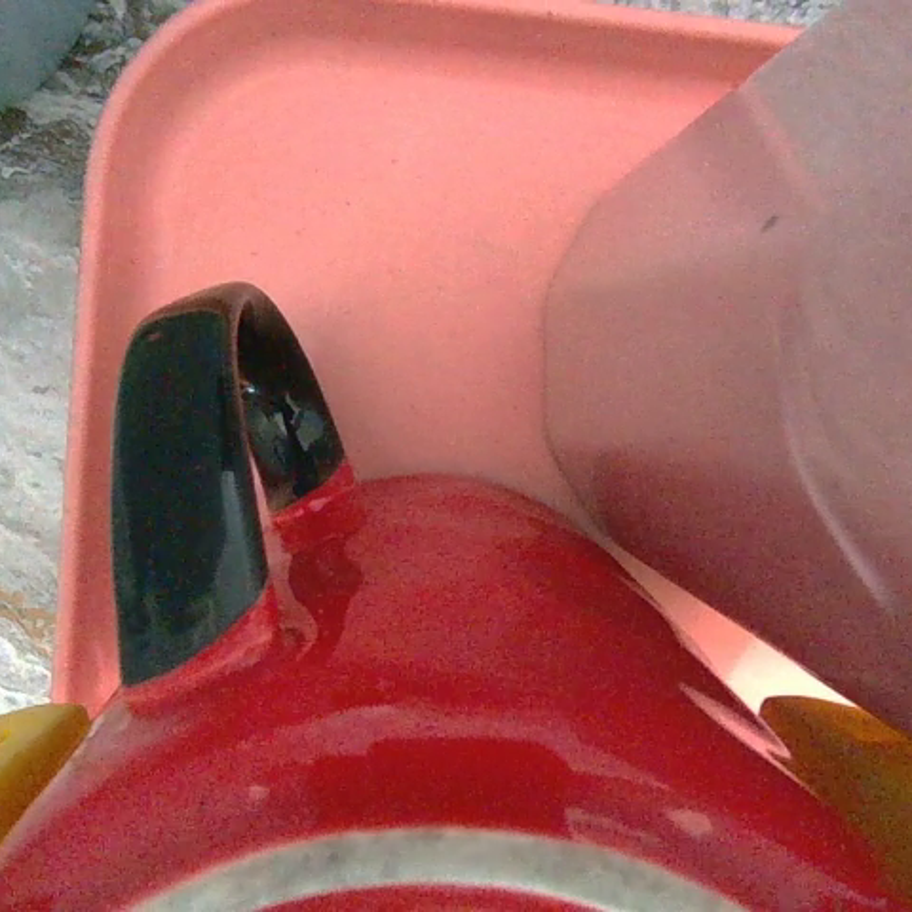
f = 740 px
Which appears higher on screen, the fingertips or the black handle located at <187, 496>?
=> The black handle located at <187, 496>
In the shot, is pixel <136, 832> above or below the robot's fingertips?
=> Below
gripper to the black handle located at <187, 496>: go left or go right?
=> Left
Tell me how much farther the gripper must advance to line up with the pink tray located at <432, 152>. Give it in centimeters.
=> About 6.3 centimeters
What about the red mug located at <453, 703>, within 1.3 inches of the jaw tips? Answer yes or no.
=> No
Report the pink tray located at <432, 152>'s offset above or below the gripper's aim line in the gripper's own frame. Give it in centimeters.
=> 6.5 centimeters up
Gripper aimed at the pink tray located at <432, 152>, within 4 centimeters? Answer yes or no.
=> No
